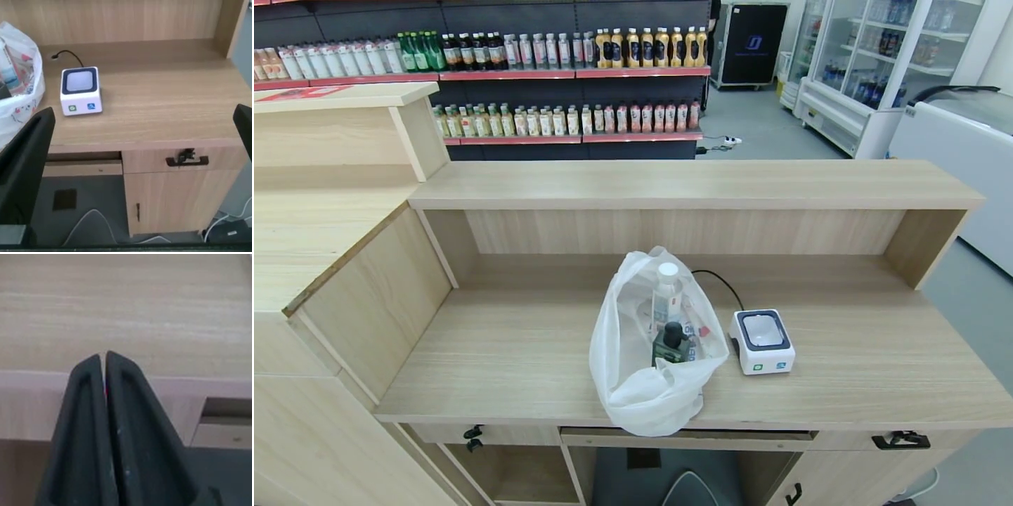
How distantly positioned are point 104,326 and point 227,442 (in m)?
0.224

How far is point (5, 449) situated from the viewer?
76.2 centimetres

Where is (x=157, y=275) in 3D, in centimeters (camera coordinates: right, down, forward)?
(3.9, -13.4, 63.3)

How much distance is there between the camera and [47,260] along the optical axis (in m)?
0.626

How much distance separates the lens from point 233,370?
542 mm

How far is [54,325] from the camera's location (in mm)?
551

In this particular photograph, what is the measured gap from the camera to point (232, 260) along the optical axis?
26.39 inches

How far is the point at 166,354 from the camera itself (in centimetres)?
54.5

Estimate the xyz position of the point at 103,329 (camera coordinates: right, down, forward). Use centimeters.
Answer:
(-2.7, -5.8, 55.6)

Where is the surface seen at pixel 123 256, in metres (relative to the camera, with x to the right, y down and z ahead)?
(-0.004, -0.165, 0.651)

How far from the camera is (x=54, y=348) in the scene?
527 mm

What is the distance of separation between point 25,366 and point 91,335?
88mm

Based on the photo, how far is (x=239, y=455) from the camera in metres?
1.250

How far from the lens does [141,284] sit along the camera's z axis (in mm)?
617
